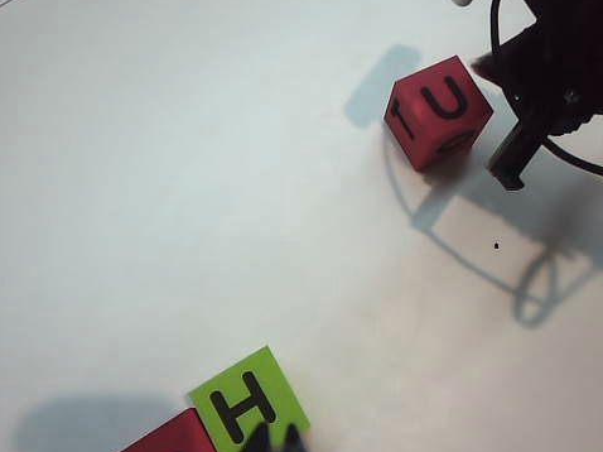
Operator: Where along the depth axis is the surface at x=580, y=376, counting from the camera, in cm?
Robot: Around 37.8 cm.
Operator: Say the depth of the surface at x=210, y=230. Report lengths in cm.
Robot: That's 41.0 cm.
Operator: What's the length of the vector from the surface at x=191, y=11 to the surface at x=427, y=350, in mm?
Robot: Looks like 323 mm.
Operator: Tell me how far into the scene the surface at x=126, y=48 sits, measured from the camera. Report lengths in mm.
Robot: 458 mm or so.
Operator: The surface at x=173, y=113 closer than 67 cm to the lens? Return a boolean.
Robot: true
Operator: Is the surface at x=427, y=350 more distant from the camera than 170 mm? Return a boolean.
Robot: true
